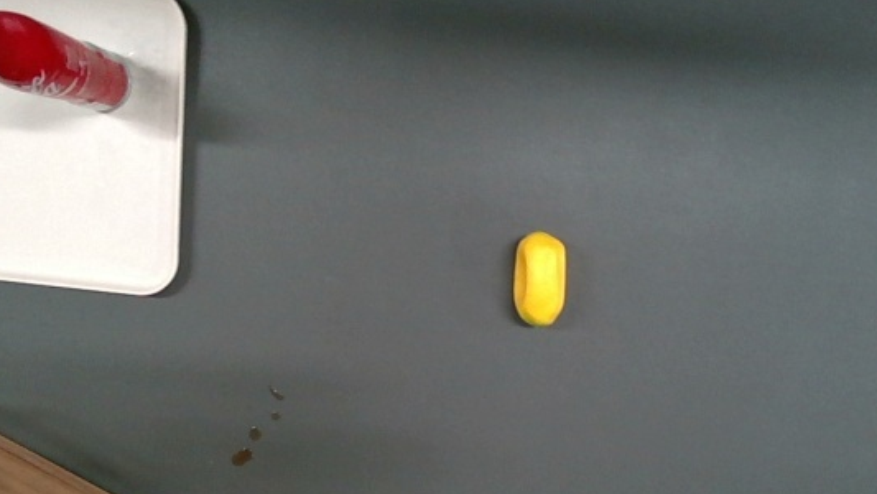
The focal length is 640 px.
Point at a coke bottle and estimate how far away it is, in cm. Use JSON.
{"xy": [45, 61], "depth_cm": 44.6}
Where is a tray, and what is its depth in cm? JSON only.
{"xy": [45, 205], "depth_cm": 56.9}
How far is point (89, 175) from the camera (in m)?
0.565
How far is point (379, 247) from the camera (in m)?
0.583
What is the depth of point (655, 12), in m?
0.553
